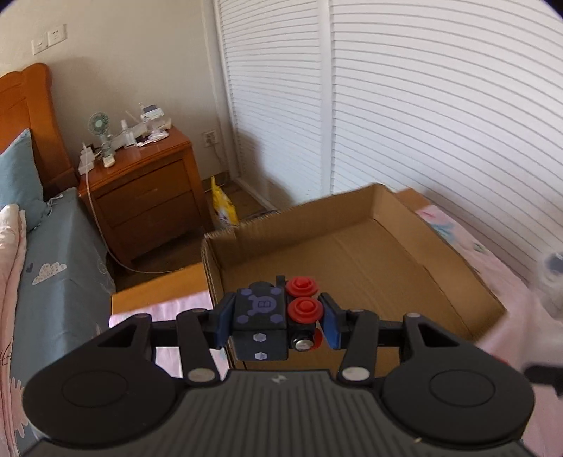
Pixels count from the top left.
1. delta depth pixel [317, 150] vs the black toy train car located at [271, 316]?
0.714 m
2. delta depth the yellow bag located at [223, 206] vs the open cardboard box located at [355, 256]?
0.626 m
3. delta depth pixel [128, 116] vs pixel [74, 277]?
0.498 m
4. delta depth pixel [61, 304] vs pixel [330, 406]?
0.378 m
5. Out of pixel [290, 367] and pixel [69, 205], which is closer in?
pixel [290, 367]
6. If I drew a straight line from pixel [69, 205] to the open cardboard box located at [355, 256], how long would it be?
0.942 m
